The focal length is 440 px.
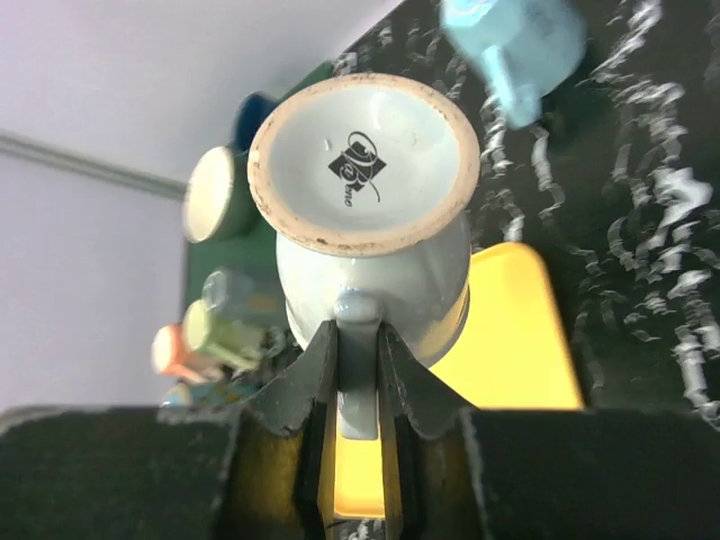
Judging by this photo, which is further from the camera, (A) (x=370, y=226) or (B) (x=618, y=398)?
(B) (x=618, y=398)

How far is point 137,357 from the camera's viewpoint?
84.2 cm

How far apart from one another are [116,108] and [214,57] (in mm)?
221

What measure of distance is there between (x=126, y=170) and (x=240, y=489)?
101.0cm

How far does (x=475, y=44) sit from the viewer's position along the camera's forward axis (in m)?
0.340

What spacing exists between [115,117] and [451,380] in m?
0.722

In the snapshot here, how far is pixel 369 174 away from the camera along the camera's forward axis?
12.7 cm

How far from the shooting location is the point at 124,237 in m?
0.879

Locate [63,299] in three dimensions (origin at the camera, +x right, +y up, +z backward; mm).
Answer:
(-538, -45, -779)

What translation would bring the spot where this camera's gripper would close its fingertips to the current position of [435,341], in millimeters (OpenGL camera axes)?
(27, -4, -5)

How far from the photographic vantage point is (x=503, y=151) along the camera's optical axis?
0.413m

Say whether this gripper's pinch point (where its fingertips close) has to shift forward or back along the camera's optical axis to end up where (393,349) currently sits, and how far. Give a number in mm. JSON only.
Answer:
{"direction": "back", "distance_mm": 35}

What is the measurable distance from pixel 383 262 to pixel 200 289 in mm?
775

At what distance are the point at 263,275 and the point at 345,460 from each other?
0.245 metres

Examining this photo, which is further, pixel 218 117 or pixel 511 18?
pixel 218 117

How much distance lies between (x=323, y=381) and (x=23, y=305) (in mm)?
860

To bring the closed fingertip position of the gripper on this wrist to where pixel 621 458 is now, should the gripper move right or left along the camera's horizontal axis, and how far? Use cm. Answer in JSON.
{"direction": "right", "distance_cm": 2.0}

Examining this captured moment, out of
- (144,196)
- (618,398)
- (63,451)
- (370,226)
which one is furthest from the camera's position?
(144,196)

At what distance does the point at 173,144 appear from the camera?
0.845m

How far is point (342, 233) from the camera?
0.373 feet

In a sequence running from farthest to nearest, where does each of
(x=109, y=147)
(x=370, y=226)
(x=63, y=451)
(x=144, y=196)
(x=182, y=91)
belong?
(x=144, y=196) > (x=109, y=147) > (x=182, y=91) > (x=370, y=226) > (x=63, y=451)

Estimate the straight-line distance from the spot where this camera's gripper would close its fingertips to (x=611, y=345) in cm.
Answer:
25.2

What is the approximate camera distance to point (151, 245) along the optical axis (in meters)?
0.913

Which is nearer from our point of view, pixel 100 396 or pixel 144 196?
pixel 100 396

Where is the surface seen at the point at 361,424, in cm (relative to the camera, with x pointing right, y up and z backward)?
(-0.1, -4.7, -13.7)

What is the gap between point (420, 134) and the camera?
5.11 inches

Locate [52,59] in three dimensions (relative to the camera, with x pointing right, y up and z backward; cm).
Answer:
(-44.9, 31.0, -62.6)
